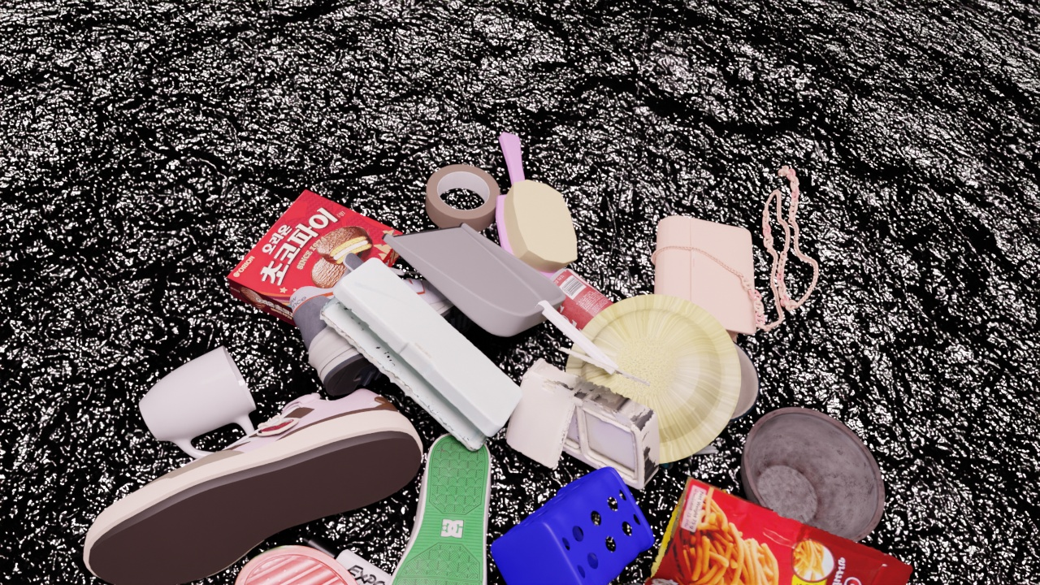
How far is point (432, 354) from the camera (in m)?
0.66
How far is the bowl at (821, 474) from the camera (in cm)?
77.2
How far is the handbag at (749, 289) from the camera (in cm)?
86.4
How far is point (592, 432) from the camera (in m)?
0.66
